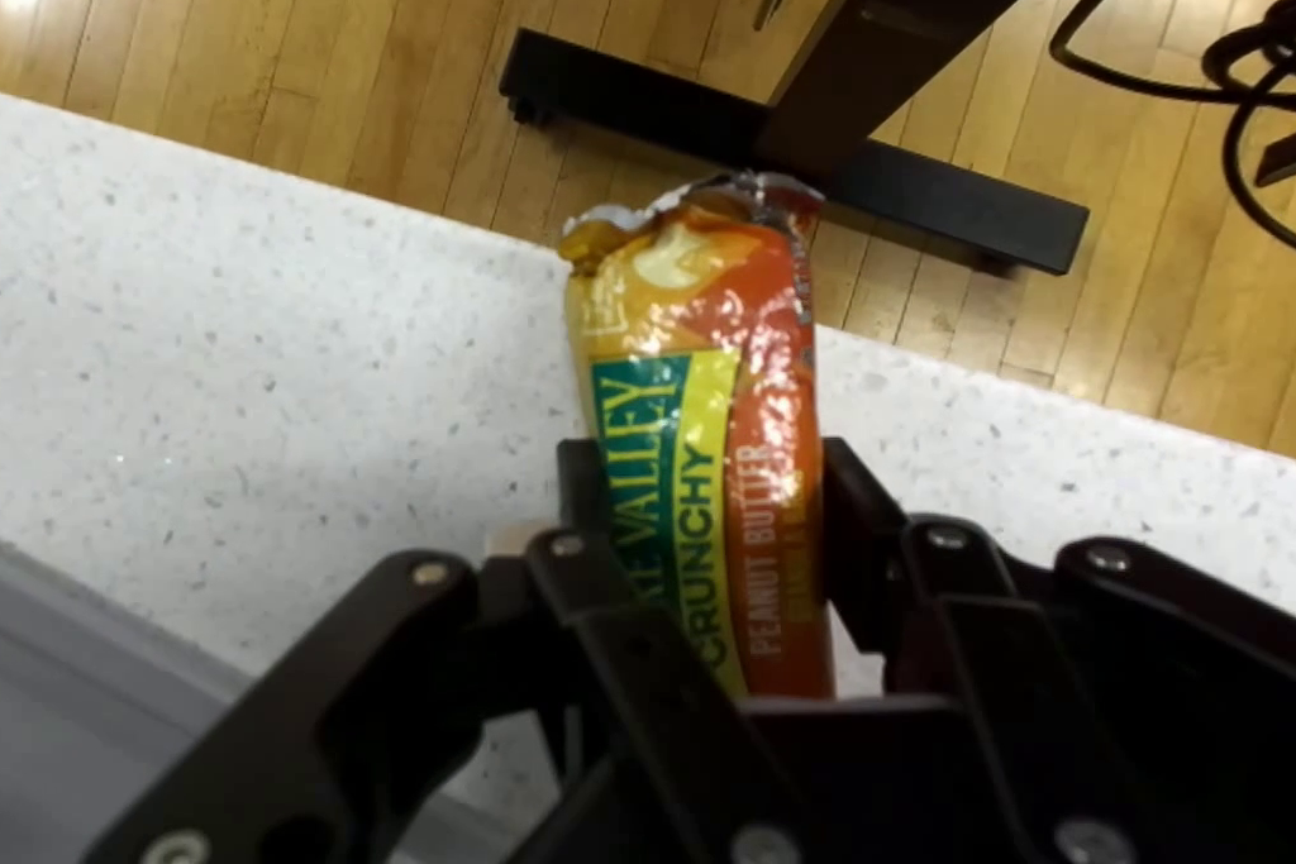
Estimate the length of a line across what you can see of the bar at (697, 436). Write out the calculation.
Real span ≈ 3.6 cm
Endpoints: (595, 439), (819, 434)
Span in the image = √((819 − 595)² + (439 − 434)²) = 224 px
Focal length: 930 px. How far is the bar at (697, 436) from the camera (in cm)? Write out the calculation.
Depth = focal length × real span ÷ span in the image = 930 × 3.6 ÷ 224 = 14.9 cm
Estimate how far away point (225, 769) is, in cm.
8.8
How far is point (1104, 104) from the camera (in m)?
0.94
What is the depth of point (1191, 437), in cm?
18.5
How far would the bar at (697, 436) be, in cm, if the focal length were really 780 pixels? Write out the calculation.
Depth = focal length × real span ÷ span in the image = 780 × 3.6 ÷ 224 = 12.5 cm
